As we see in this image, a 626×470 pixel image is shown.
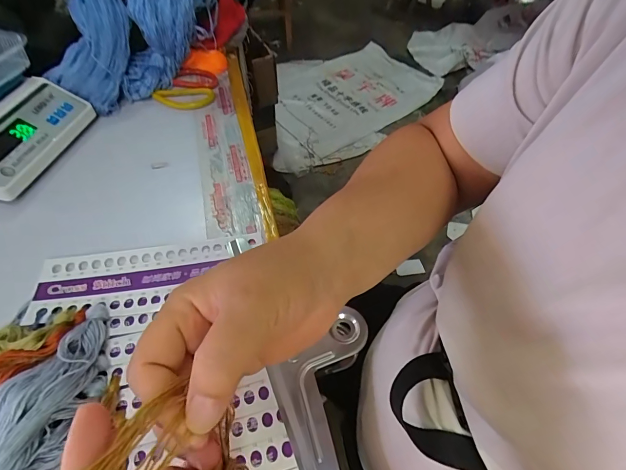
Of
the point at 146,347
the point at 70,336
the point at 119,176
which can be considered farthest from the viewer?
the point at 119,176

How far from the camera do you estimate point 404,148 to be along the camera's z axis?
12.74 inches

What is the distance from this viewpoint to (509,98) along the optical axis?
26.3 centimetres

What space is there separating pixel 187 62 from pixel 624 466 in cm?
71.3

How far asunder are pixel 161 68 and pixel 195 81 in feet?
0.19

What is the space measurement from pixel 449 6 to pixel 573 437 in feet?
7.81

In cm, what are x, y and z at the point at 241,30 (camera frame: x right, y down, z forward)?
(-13.5, -38.8, 69.6)

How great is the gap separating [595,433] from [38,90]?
27.08 inches

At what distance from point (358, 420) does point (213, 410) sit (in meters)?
0.29

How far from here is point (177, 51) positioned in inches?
23.68

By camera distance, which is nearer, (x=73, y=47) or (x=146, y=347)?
(x=146, y=347)

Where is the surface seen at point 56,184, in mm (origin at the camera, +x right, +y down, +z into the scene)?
(-328, -65, 470)

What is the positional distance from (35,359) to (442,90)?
1753 millimetres

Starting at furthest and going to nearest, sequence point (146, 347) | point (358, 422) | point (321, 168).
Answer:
point (321, 168) > point (358, 422) > point (146, 347)

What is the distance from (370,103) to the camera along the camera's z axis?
5.385 feet

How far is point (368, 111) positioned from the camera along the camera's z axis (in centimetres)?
159.8

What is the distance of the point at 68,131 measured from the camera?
0.52m

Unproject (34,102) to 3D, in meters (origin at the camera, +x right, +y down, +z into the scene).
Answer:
(-0.383, -0.182, 0.505)

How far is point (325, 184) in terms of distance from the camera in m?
1.36

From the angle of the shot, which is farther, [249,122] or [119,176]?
[249,122]

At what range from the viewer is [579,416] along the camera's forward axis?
0.576 ft

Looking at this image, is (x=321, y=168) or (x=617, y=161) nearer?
(x=617, y=161)

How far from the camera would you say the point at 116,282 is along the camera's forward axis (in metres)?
0.40
